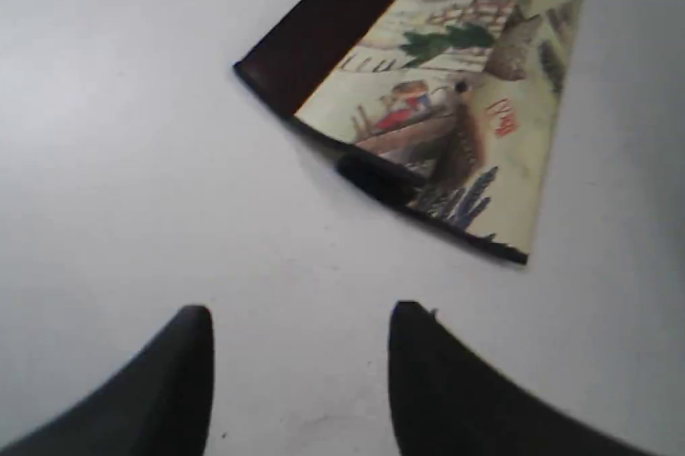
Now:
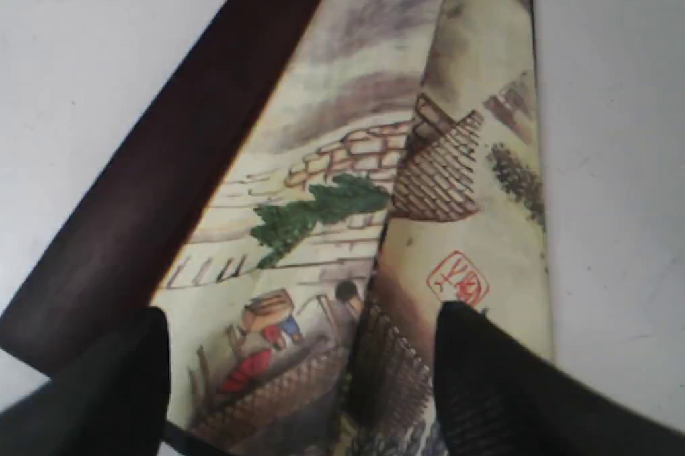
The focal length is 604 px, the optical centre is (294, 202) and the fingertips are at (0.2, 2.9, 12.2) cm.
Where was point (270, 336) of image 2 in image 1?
[411, 103]
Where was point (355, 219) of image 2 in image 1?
[474, 49]
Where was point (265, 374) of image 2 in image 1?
[406, 121]
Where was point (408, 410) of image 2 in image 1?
[458, 180]
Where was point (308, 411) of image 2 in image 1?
[430, 143]
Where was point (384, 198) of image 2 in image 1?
[492, 42]
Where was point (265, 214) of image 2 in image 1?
[412, 37]
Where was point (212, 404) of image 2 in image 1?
[371, 132]
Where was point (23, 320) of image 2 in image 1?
[253, 65]
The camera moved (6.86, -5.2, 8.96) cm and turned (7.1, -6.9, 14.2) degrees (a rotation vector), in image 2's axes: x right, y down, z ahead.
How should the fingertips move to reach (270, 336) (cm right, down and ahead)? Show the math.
In image 1: (411, 103)
Lens distortion: small
Corrected for the turn = (411, 103) rotated by (-7.1, 6.9, -14.2) degrees = (466, 141)
Parallax in x = 466 - 270 = 196 px
Pixels from centre = 466 - 294 = 172 px
Depth = (focal length * move right - pixels from centre * move ahead) / parallax = (604 * 6.86 - 172 * 8.96) / 196 = (4143.44 - 1541.12) / 196 = 2602.32 / 196 = 13.3 cm
Right of the camera = (x - centre x) * depth / focal length = (270 - 294) * 13.3 / 604 = -0.5 cm
Down from the camera = (y - centre y) * depth / focal length = (336 - 202) * 13.3 / 604 = 3.0 cm
From the fingertips = (right, down, depth) - fingertips = (-0.5, 3.0, 13.3) - (0.2, 2.9, 12.2) = (-0.7, 0.1, 1.1) cm
If I closed now, would that point be between the fingertips? maybe
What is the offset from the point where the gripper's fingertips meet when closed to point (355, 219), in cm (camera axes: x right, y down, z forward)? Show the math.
In image 1: (474, 49)
Lens distortion: small
Corrected for the turn = (474, 49) rotated by (-7.1, 6.9, -14.2) degrees = (514, 73)
Parallax in x = 514 - 355 = 159 px
Pixels from centre = 514 - 294 = 220 px
Depth = (focal length * move right - pixels from centre * move ahead) / parallax = (604 * 6.86 - 220 * 8.96) / 159 = (4143.44 - 1971.2) / 159 = 2172.24 / 159 = 13.7 cm
Right of the camera = (x - centre x) * depth / focal length = (355 - 294) * 13.7 / 604 = 1.4 cm
Down from the camera = (y - centre y) * depth / focal length = (219 - 202) * 13.7 / 604 = 0.4 cm
From the fingertips = (right, down, depth) - fingertips = (1.4, 0.4, 13.7) - (0.2, 2.9, 12.2) = (1.2, -2.5, 1.5) cm
If I closed now, would that point be between the fingertips? no
